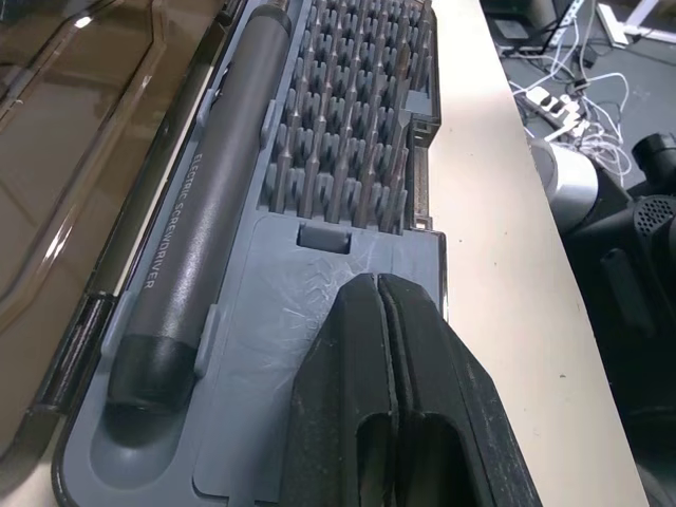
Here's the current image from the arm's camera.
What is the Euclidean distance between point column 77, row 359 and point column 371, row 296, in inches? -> about 2.7 inches
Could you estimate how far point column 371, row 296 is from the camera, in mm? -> about 83 millimeters
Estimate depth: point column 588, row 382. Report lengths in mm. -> about 126 millimeters
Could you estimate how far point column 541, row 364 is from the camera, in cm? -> about 12.7 centimeters
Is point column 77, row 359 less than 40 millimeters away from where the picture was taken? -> nope
